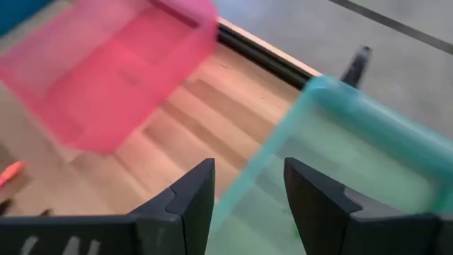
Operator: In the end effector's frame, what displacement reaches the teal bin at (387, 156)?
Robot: 18.2cm to the right; 7.6cm down; 15.7cm forward
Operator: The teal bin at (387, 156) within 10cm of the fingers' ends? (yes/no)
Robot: no
